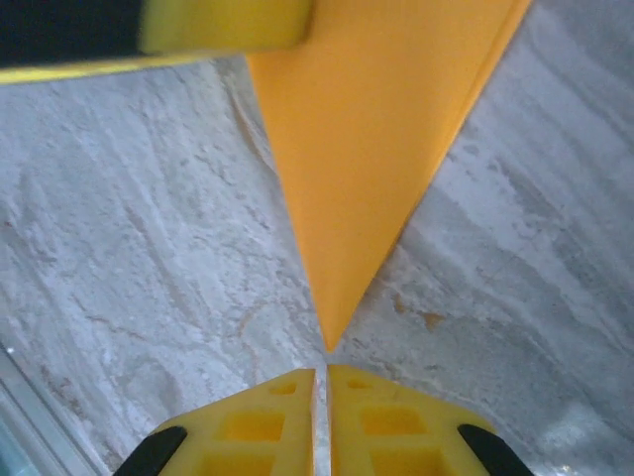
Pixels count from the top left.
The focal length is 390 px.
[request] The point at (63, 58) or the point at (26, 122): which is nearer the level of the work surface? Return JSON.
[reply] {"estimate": "point at (26, 122)"}
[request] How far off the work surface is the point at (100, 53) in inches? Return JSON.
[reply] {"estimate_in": 1.8}
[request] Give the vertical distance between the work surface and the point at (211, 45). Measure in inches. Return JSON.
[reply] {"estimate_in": 1.2}
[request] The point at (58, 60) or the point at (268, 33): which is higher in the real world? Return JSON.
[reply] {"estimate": "point at (58, 60)"}
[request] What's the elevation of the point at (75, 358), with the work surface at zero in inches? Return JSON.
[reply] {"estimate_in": 0.0}
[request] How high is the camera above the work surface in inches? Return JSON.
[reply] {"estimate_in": 3.1}
